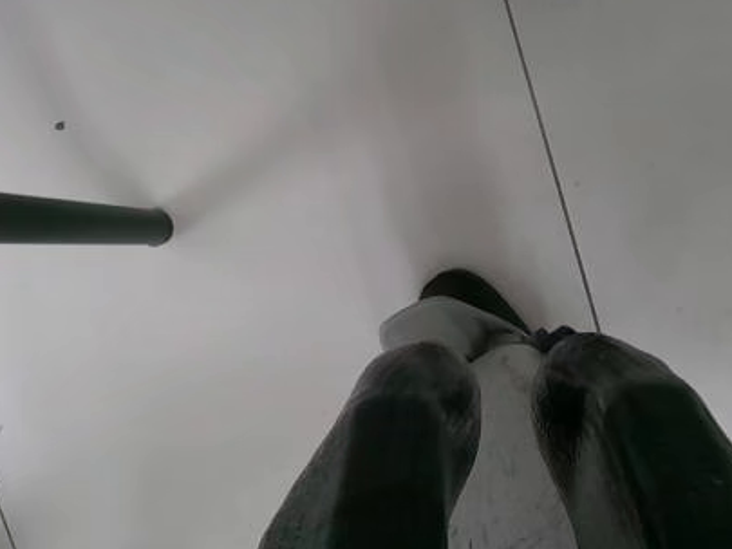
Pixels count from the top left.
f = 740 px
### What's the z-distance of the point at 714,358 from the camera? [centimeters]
Roughly 59.4 centimeters.

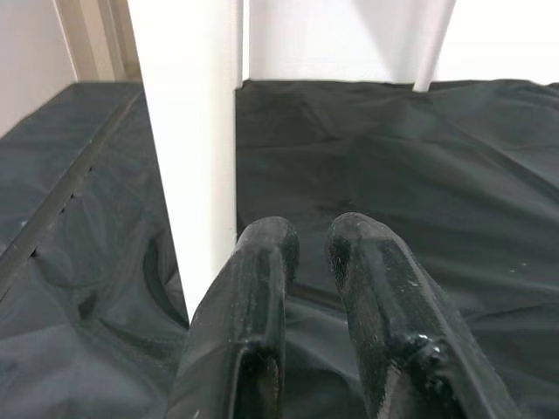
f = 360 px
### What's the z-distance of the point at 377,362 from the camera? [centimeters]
Roughly 6.1 centimeters.

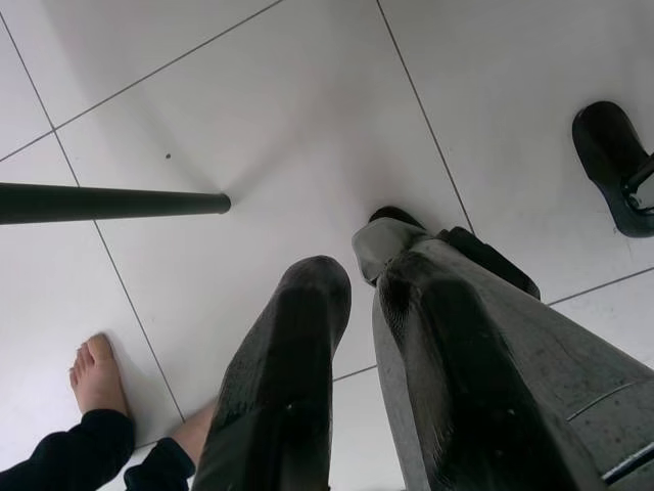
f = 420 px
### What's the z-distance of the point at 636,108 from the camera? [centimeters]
Roughly 55.8 centimeters.

